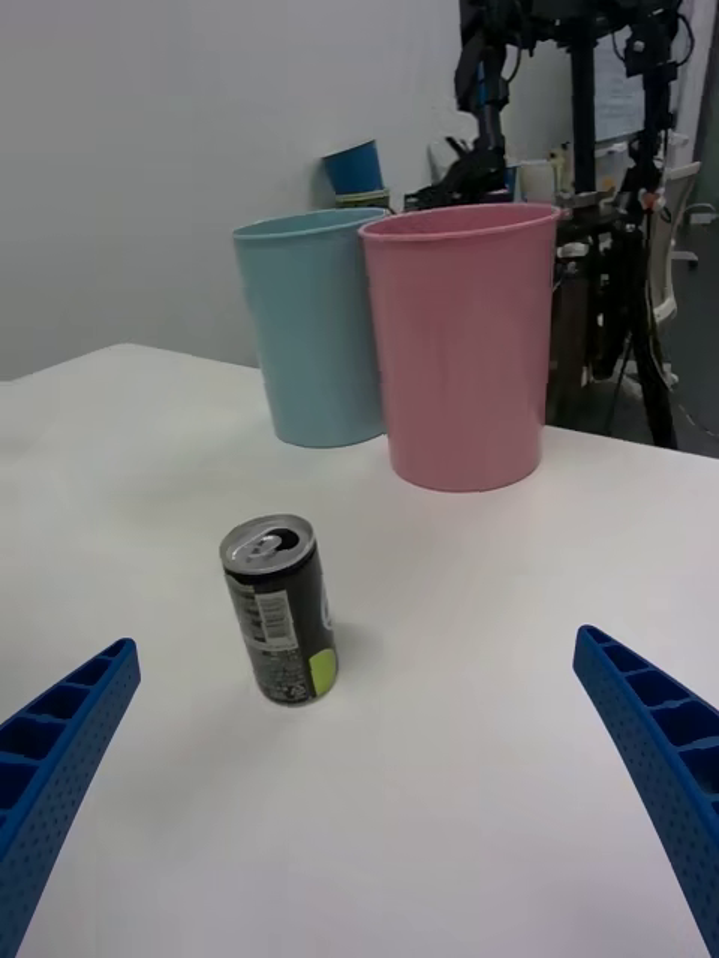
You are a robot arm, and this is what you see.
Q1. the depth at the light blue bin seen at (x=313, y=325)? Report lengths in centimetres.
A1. Somewhere near 57.0 cm.

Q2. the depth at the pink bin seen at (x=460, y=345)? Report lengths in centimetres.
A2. Somewhere near 46.1 cm.

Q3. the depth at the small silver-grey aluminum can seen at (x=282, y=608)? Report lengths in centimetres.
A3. Somewhere near 31.1 cm.

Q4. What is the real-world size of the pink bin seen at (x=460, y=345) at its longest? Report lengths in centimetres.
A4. Around 26.7 cm, longest side.

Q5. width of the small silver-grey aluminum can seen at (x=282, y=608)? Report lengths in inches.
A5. Looks like 2.0 in.

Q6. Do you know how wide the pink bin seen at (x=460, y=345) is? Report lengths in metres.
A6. 0.145 m wide.

